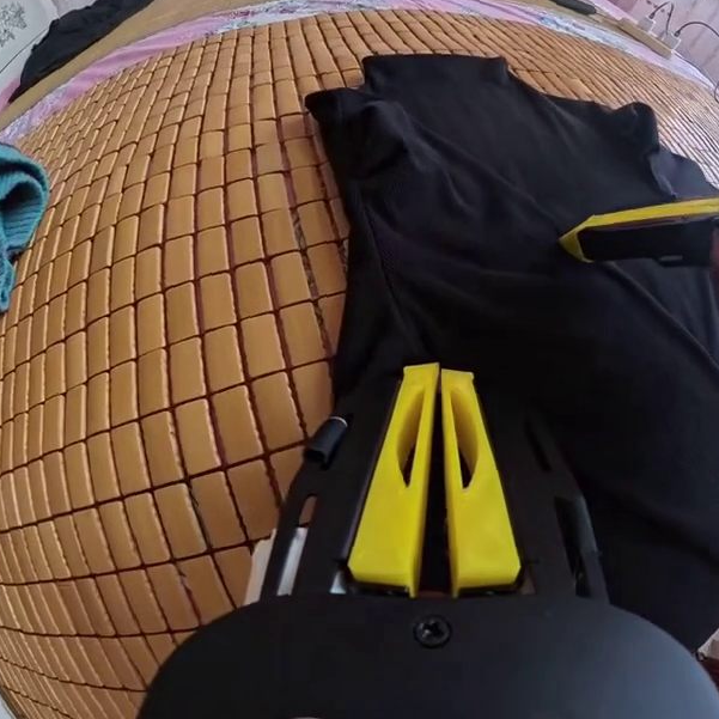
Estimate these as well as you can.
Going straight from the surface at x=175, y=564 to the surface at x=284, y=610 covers 13.7 cm.
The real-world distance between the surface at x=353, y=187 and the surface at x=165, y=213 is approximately 13.7 cm.
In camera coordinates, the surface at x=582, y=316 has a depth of 16.7 cm.
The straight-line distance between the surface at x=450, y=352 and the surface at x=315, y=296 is 8.1 cm.
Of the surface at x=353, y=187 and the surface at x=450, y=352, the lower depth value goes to the surface at x=450, y=352.
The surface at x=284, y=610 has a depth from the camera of 5.1 cm.
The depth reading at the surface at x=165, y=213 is 21.2 cm.
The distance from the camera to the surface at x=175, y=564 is 14.3 cm.
